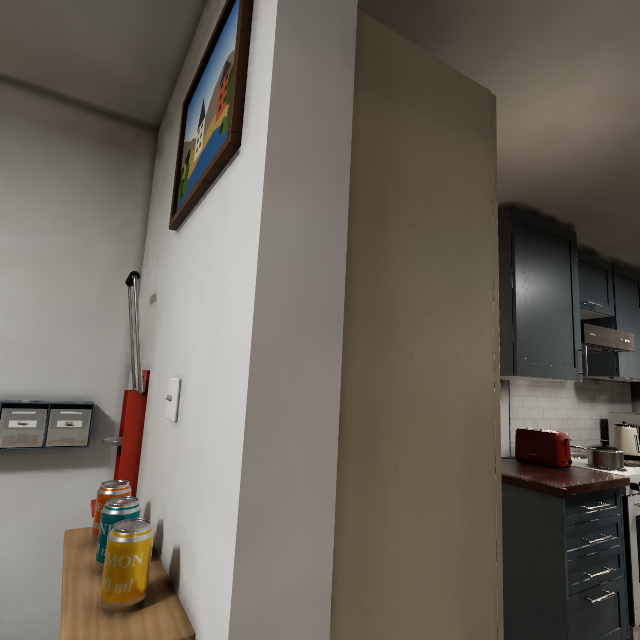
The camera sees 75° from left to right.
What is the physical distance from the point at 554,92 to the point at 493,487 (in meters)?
1.303

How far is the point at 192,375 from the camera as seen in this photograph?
759 mm

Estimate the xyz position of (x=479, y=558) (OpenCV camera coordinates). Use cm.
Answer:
(28.5, 42.6, 74.0)

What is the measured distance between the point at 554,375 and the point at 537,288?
0.468 m

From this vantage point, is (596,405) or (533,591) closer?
(533,591)

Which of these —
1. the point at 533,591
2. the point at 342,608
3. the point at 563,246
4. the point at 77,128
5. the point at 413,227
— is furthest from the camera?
the point at 563,246

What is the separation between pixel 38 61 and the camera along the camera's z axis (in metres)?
1.356

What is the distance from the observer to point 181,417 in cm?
79.1

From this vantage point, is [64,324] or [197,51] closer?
[197,51]

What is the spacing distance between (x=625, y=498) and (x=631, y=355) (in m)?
1.228

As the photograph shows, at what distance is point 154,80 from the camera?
1.415m

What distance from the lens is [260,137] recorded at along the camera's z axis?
0.595 meters

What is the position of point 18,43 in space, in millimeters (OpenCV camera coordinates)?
(-935, -857, 1285)

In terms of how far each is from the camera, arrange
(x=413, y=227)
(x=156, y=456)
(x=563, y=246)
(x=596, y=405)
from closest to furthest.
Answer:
1. (x=413, y=227)
2. (x=156, y=456)
3. (x=563, y=246)
4. (x=596, y=405)

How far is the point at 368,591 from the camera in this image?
0.615 m

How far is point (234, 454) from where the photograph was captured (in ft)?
1.740

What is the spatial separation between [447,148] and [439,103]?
90 millimetres

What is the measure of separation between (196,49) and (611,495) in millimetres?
2616

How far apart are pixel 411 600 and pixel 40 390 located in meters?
1.341

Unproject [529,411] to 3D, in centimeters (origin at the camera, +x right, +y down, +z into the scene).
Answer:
(139.9, 61.1, 276.7)

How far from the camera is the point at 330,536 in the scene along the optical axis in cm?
55.8

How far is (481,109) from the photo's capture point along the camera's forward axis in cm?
88.2

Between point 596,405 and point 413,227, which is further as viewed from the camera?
point 596,405
